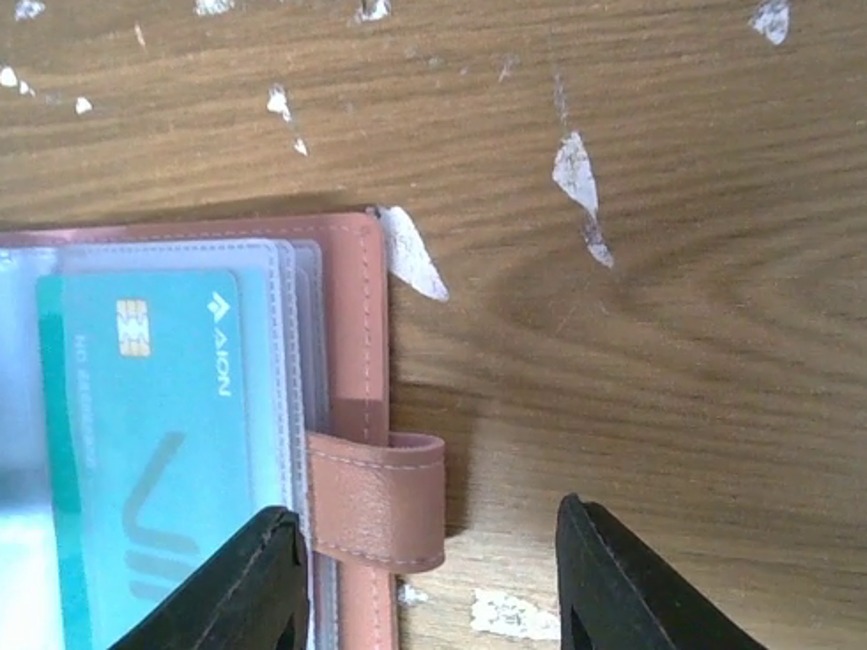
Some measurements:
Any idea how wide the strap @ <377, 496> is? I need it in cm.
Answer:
roughly 2.3 cm
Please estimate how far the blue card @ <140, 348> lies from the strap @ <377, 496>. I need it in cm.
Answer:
roughly 5.4 cm
